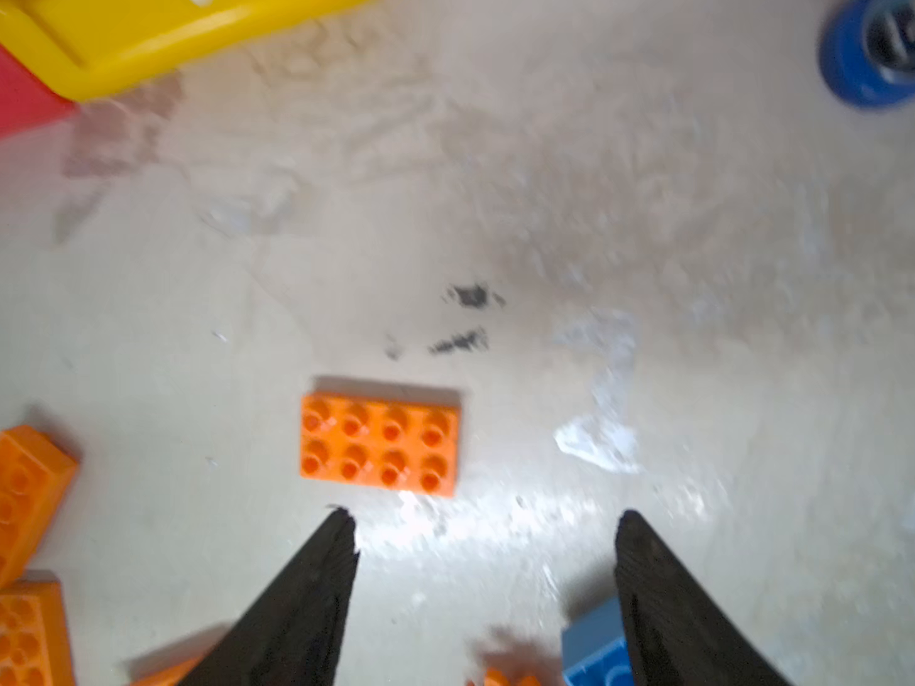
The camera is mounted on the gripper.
From the camera's view, is it false that the blue lego at <594, 637> is to the left of the gripper?
yes
Would a leftward sideways sweep of the gripper, in the camera's view, be the direction that could clip the blue lego at <594, 637>?
no
